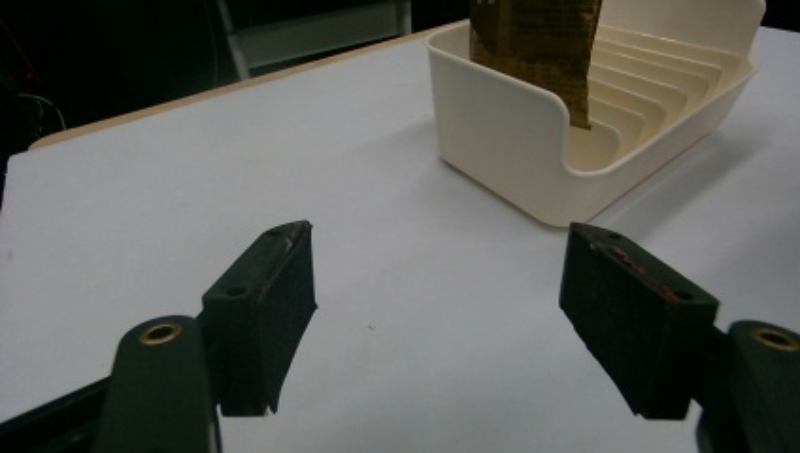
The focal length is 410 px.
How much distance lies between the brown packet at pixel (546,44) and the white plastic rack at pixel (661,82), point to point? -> Approximately 12.5 cm.
